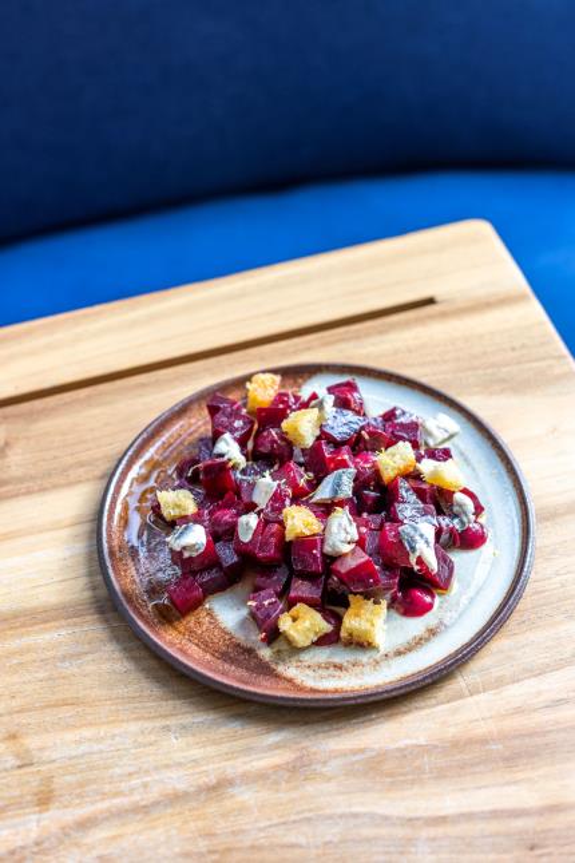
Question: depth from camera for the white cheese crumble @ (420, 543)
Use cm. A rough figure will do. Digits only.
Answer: 66

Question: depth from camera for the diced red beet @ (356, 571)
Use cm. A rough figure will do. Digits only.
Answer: 66

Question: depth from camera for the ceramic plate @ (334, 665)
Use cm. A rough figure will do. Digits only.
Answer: 65

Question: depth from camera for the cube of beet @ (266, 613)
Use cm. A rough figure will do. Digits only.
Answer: 66

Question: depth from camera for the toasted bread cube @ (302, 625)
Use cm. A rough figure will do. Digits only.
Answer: 66

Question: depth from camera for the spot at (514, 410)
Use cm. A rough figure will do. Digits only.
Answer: 77

